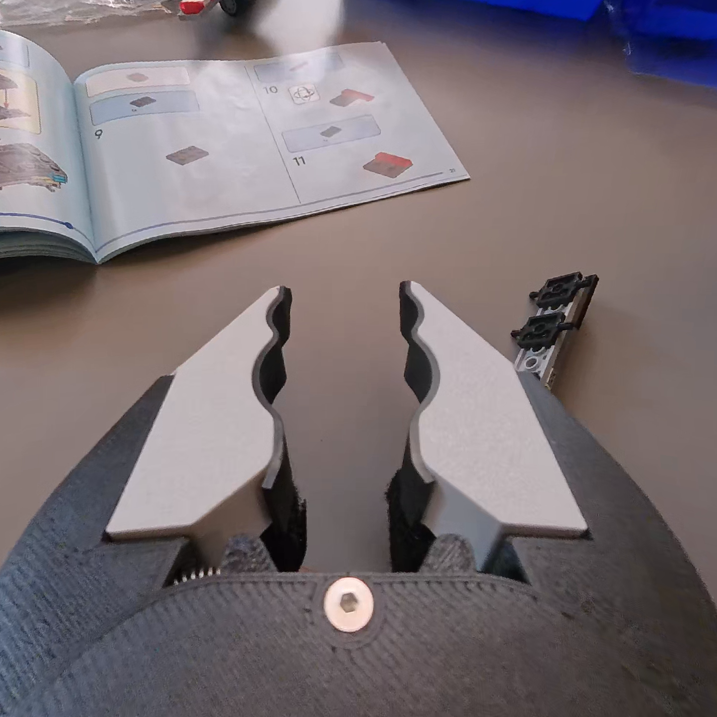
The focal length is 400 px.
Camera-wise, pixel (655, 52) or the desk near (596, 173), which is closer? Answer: It's the desk near (596, 173).
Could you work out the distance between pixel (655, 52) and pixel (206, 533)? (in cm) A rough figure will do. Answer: It comes to 40 centimeters.
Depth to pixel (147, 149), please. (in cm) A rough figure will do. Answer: Close to 20 centimeters.
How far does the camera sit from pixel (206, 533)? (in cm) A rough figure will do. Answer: Maybe 6 centimeters.
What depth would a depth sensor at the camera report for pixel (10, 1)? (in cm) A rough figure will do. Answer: Pixel (10, 1) sits about 23 centimeters away.
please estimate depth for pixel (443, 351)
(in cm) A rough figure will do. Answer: 10 centimeters or so.
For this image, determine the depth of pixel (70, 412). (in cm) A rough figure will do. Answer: Depth: 16 centimeters.
